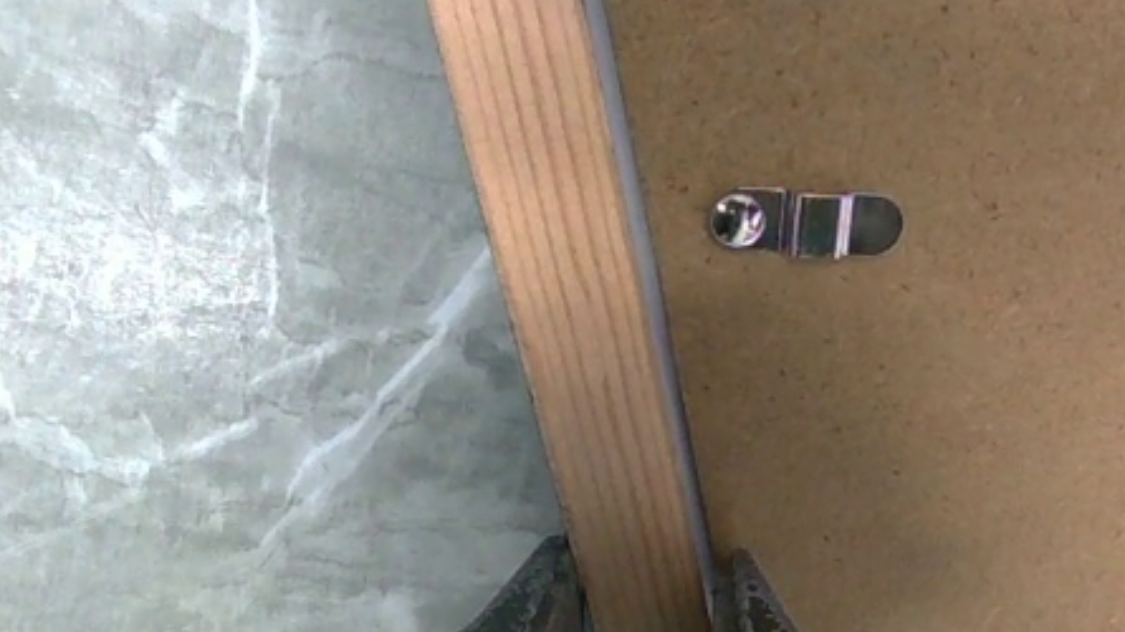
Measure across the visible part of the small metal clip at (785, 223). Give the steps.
True size ≈ 2.5 cm
Opposite edges: (711, 220), (900, 228)
Size in pixels = √((900 - 711)² + (228 - 220)²) = 189 px
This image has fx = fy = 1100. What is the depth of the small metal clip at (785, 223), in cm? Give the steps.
Depth = focal length · true size / size in pixels = 1100 · 2.5 / 189 = 14.6 cm
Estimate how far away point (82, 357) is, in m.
0.131
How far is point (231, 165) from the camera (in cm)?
12.5
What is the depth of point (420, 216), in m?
0.132
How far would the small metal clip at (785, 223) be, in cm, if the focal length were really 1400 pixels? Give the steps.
Depth = focal length · true size / size in pixels = 1400 · 2.5 / 189 = 18.5 cm
